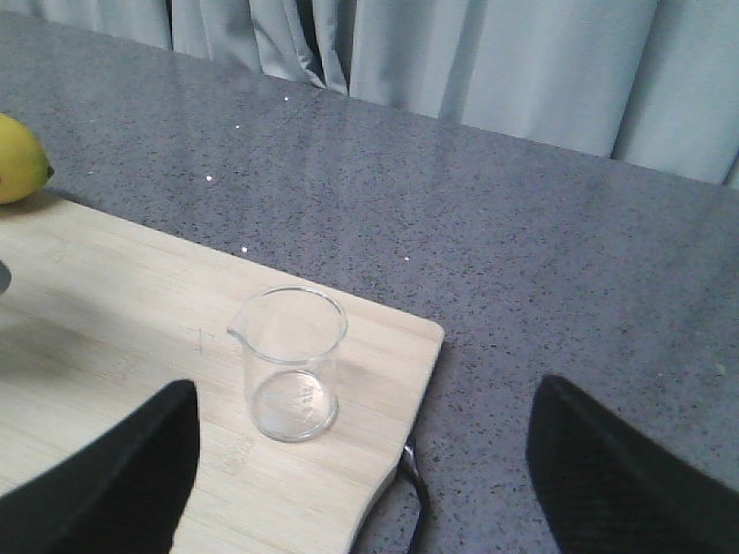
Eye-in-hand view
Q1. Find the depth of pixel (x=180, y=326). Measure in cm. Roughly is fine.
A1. 32

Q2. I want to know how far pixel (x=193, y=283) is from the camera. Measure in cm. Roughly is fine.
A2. 35

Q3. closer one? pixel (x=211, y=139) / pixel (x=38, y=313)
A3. pixel (x=38, y=313)

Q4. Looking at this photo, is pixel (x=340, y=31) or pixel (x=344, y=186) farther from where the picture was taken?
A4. pixel (x=340, y=31)

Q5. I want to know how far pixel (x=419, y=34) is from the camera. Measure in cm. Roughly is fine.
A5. 60

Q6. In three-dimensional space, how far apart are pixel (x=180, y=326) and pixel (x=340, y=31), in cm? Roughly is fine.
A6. 41

